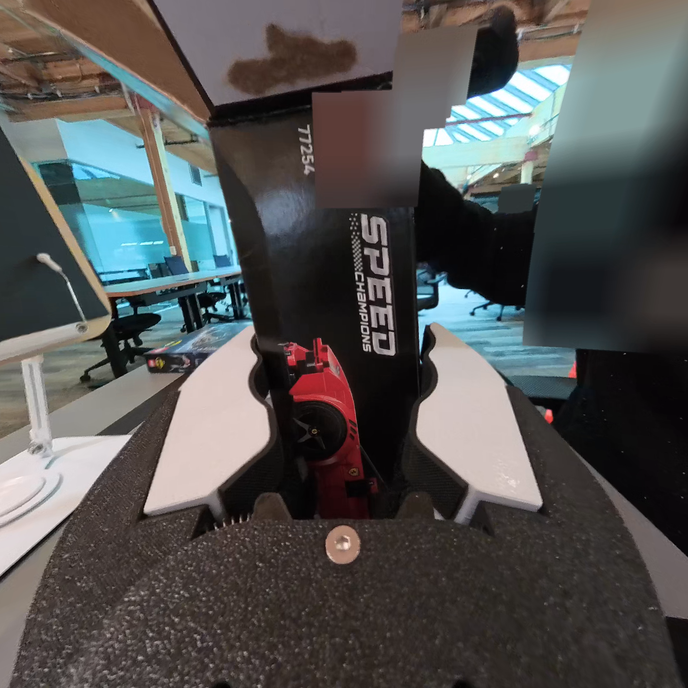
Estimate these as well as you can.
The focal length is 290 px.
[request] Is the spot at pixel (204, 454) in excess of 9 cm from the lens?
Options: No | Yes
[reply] No
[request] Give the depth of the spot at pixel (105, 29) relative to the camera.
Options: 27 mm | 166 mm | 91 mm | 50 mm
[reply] 91 mm
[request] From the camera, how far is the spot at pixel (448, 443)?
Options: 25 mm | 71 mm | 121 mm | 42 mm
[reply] 71 mm
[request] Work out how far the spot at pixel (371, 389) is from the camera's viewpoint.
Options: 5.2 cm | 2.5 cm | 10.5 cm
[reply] 10.5 cm
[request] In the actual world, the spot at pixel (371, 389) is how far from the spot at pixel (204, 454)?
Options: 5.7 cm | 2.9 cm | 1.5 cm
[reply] 5.7 cm
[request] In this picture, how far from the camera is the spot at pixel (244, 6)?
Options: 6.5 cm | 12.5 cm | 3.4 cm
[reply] 6.5 cm
